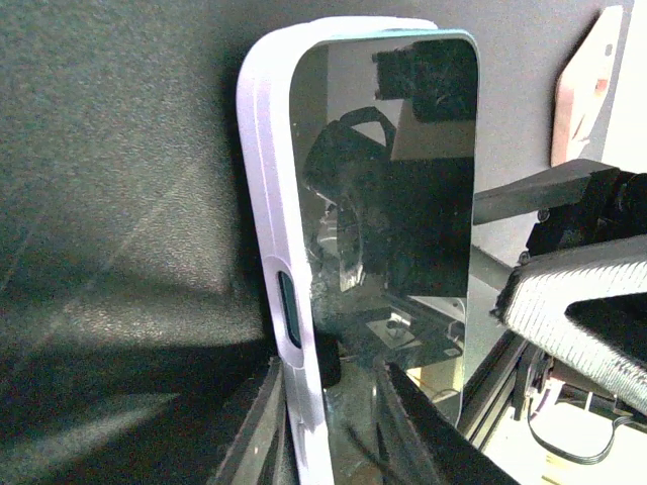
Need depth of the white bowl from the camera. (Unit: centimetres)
white bowl not visible
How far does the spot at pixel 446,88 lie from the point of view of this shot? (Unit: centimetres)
around 9.1 centimetres
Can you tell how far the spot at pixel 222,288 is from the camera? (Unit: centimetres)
around 8.0 centimetres
